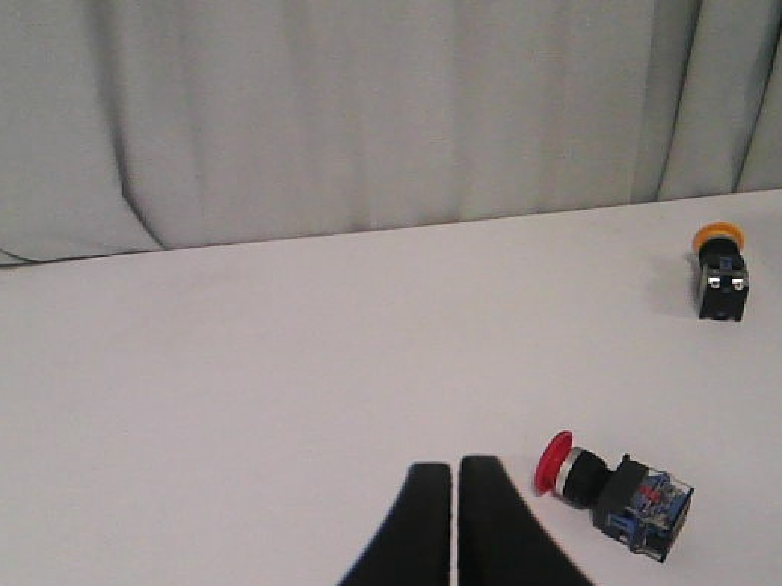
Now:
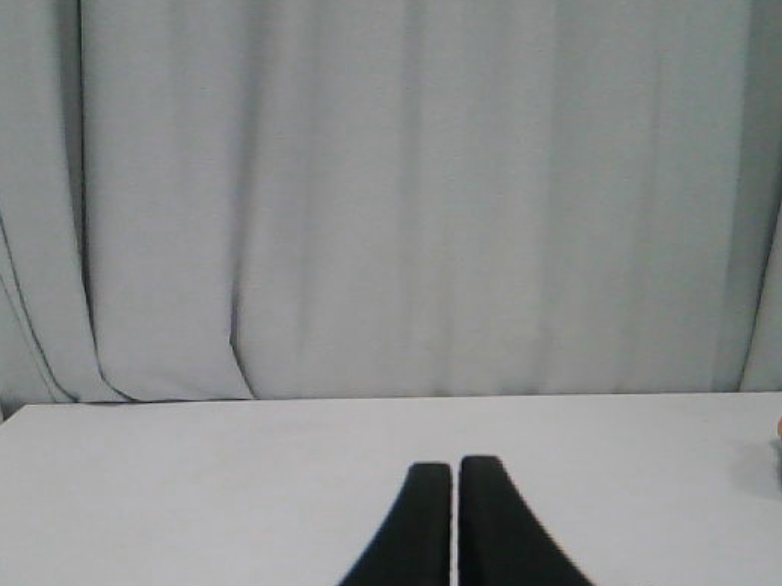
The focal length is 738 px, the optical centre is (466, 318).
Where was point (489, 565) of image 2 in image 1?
on the gripper
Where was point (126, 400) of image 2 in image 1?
[22, 262]
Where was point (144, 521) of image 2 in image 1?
[66, 398]
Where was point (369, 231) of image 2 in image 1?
[257, 61]
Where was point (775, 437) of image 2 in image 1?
[689, 250]
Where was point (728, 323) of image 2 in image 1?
[648, 134]
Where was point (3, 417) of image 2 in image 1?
out of view
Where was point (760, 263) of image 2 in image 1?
[681, 68]
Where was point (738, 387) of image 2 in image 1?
[656, 196]
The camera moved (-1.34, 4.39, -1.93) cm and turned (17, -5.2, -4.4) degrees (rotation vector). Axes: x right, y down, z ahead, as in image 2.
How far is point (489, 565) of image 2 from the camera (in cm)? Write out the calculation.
Match in image 1: it moves with the camera, so can't triangulate
Depth by eye ≈ 8.2 cm
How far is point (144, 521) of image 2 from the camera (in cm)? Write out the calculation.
Match in image 1: (66, 398)
Lens distortion: small
Without the rotation = (66, 398) rotated by (-17, 5.2, 4.4) degrees = (110, 594)
Parallax in y = 594 - 521 = 73 px
Pixels from centre = 594 - 318 = 276 px
Depth = (focal length × move down - pixels from centre × move ahead) / parallax = (738 × 4.39 - 276 × (-1.93)) / 73 = (3239.82 - (-532.68)) / 73 = 3772.5 / 73 = 51.7 cm
